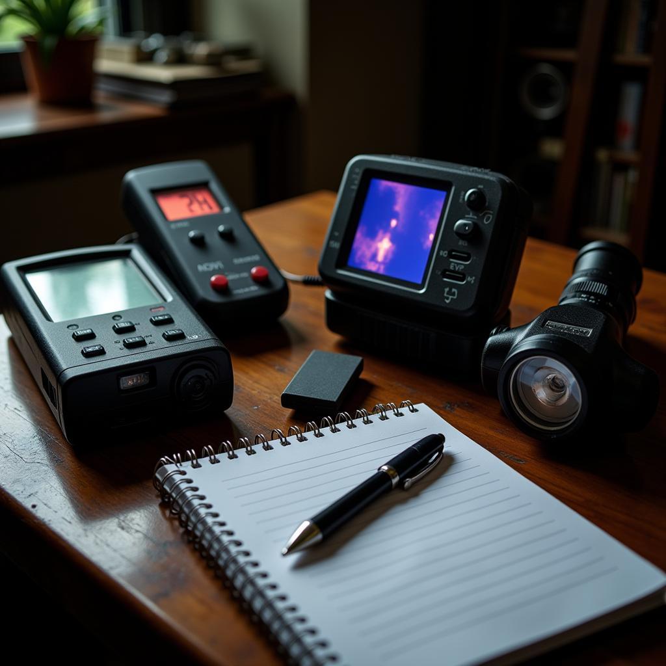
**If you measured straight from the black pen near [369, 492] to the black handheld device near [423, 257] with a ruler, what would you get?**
approximately 240 mm

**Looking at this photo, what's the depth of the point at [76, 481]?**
approximately 836 mm

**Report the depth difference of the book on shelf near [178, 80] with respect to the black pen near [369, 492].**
approximately 940 mm

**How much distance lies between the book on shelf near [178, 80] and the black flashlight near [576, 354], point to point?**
approximately 1049 mm

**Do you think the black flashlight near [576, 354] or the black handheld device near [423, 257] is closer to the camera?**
the black flashlight

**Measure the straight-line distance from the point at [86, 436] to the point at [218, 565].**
approximately 164 mm

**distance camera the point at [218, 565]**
approximately 756 mm

